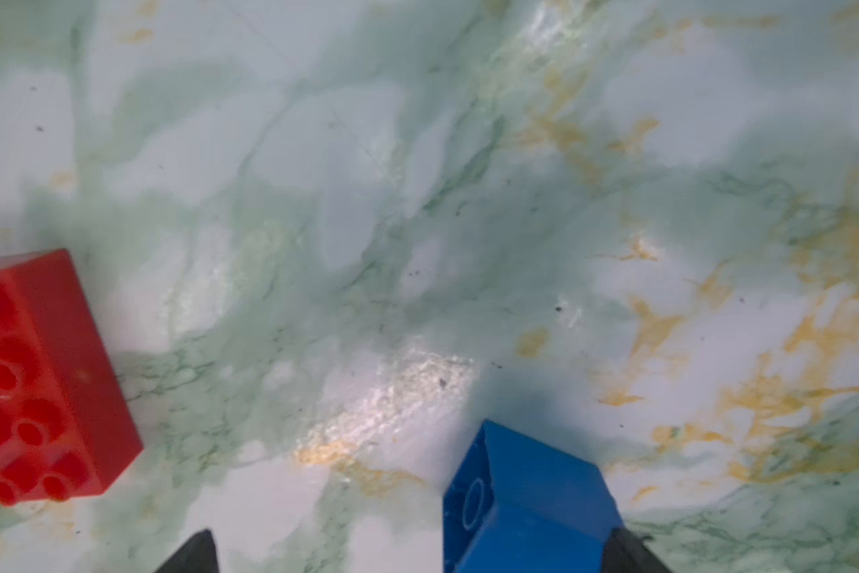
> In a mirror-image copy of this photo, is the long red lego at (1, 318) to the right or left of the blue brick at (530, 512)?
right
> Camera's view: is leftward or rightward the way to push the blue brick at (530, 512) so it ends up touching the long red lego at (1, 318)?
leftward
